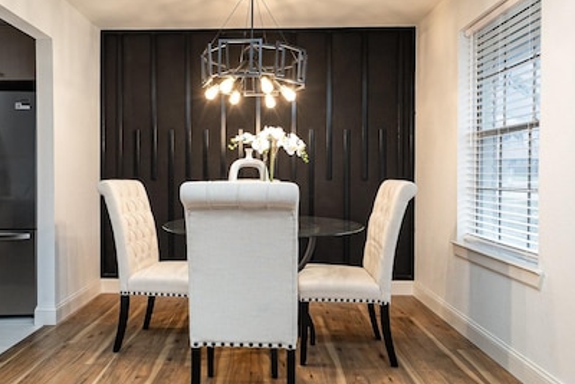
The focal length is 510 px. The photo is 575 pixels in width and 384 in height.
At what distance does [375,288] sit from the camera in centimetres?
281

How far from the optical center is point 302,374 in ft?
9.01

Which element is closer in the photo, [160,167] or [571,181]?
[571,181]

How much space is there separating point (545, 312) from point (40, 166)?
3275 mm

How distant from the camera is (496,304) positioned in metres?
3.03

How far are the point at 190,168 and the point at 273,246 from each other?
2.75 meters

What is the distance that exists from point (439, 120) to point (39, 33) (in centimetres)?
303

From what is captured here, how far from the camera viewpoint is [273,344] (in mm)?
2095

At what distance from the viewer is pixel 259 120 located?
4.60 metres

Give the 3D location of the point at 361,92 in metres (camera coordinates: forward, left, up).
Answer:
(4.66, -0.67, 0.91)

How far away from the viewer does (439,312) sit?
4.02 meters

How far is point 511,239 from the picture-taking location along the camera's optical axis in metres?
3.11

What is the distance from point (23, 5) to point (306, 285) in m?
2.47

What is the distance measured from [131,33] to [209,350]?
3173 mm

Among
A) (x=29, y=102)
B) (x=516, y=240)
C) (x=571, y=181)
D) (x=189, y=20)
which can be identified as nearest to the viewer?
(x=571, y=181)

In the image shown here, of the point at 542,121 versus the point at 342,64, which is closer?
the point at 542,121

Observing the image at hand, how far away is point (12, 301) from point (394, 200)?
2907 millimetres

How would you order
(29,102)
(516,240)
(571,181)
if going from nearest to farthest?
(571,181)
(516,240)
(29,102)

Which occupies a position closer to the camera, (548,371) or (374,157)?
(548,371)

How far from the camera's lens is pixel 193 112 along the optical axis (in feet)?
15.1

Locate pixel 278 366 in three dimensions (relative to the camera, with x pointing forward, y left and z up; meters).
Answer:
(2.77, 0.06, -0.95)

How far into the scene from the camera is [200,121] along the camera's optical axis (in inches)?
182

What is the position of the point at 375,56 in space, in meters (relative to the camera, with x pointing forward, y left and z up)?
(4.66, -0.80, 1.23)
